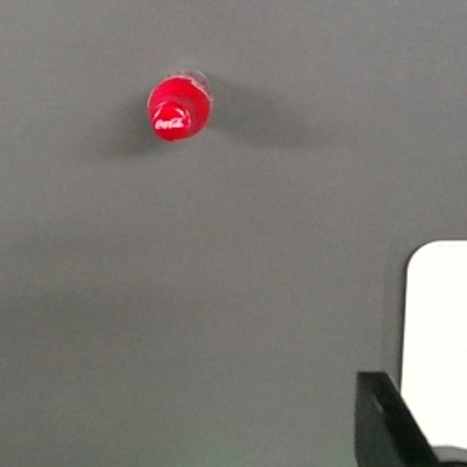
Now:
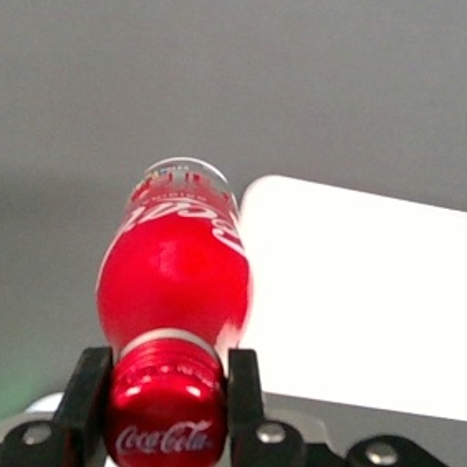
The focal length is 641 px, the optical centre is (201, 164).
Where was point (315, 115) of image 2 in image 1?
[465, 169]
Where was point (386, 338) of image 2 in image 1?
out of view
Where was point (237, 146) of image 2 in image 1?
[389, 218]
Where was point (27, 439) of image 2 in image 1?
on the gripper
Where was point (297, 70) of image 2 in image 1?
[436, 128]
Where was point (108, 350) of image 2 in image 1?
on the gripper
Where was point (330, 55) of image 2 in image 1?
out of view
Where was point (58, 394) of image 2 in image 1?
out of view
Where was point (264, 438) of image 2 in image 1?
on the gripper
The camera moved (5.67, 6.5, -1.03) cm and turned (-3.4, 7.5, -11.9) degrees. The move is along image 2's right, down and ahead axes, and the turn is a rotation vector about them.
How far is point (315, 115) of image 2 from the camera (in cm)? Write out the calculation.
Match in image 1: (465, 169)
Lens distortion: small
Corrected for the turn = (465, 169) rotated by (3.4, -7.5, 11.9) degrees = (369, 175)
Shift in y = 175 - 115 = 60 px
Pixels from centre = 175 - 164 = 11 px
Depth = (focal length * move down - pixels from centre * move ahead) / shift = (641 * 6.5 - 11 * (-1.03)) / 60 = (4166.5 - (-11.33)) / 60 = 4177.83 / 60 = 69.6 cm
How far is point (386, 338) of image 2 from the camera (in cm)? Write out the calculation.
Match in image 1: out of view, so can't triangulate
Depth by eye: about 76.0 cm
